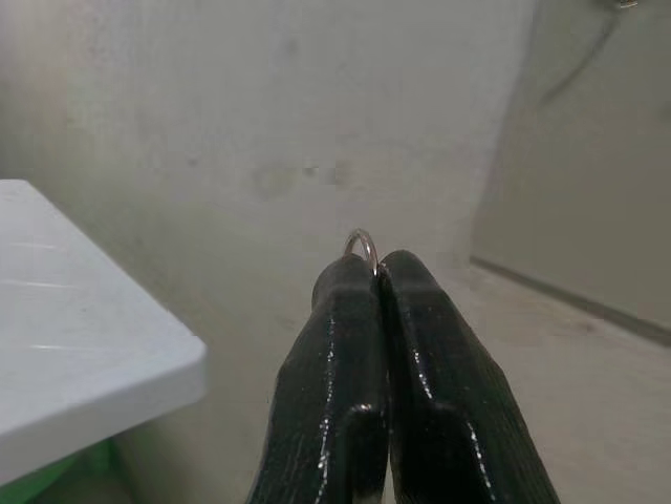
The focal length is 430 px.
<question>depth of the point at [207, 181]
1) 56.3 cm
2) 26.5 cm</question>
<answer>1</answer>
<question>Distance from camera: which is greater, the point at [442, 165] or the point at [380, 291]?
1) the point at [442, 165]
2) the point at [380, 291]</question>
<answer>1</answer>
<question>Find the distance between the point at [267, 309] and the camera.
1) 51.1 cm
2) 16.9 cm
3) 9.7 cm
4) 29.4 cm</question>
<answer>1</answer>
